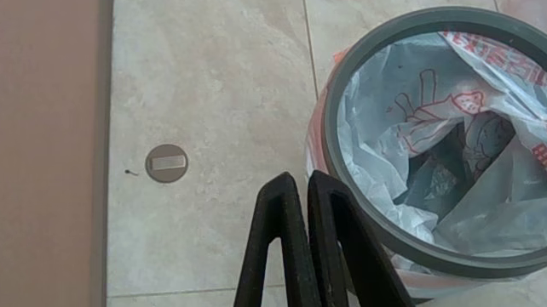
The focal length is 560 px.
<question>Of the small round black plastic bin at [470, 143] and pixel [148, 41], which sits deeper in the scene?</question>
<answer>Pixel [148, 41] is further away.</answer>
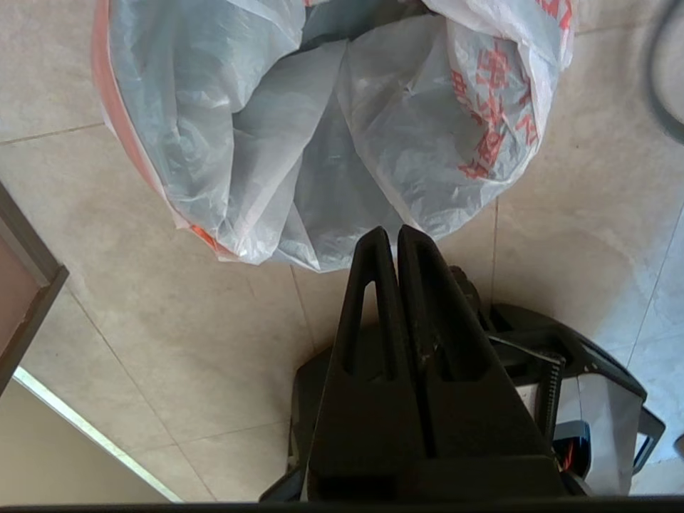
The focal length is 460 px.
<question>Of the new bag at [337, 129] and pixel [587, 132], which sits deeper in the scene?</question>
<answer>Pixel [587, 132] is further away.</answer>
